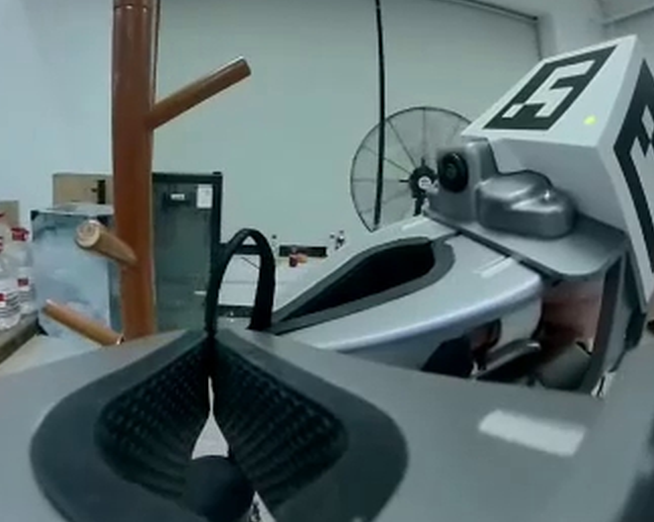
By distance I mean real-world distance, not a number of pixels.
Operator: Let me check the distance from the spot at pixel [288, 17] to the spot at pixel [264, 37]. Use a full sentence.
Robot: The actual distance between the spot at pixel [288, 17] and the spot at pixel [264, 37] is close to 24.2 cm.
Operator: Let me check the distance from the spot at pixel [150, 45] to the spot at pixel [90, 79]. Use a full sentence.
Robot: The actual distance between the spot at pixel [150, 45] and the spot at pixel [90, 79] is close to 206.2 cm.
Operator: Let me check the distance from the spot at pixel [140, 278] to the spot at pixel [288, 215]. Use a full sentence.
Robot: The actual distance between the spot at pixel [140, 278] and the spot at pixel [288, 215] is close to 198.3 cm.
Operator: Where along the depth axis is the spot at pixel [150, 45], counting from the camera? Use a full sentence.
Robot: The depth of the spot at pixel [150, 45] is 15.6 cm.
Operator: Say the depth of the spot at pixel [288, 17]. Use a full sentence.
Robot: The camera is separated from the spot at pixel [288, 17] by 174.0 cm.
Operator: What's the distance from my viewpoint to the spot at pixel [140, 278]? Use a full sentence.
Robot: The distance from the camera to the spot at pixel [140, 278] is 21.5 cm.
